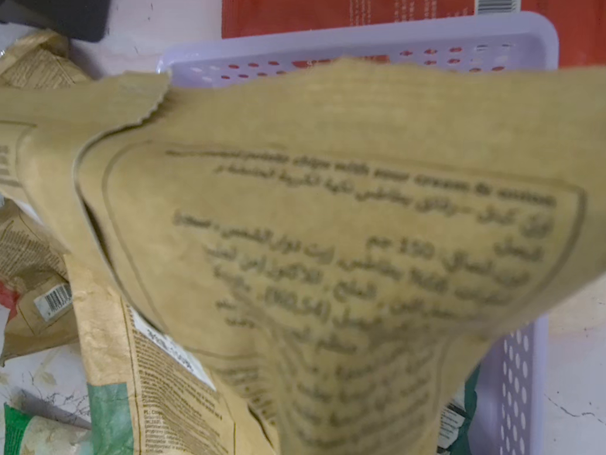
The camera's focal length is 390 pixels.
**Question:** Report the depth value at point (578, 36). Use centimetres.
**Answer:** 27.4 cm.

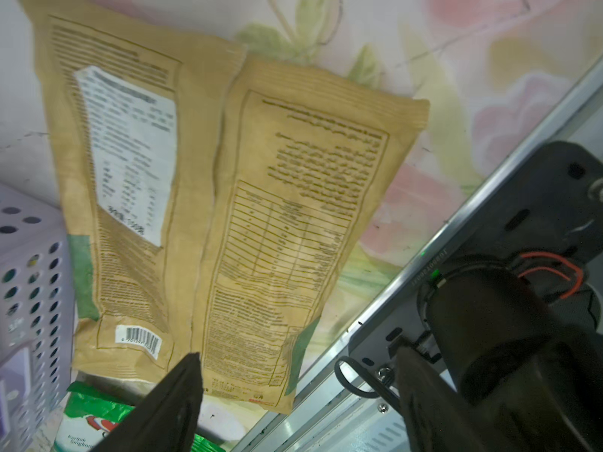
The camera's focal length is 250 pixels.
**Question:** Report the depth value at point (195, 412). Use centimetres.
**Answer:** 9.0 cm.

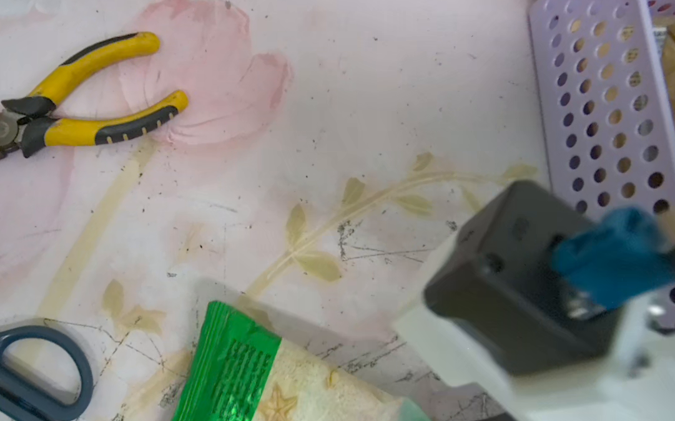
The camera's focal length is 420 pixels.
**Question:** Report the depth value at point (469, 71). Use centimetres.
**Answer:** 34.5 cm.

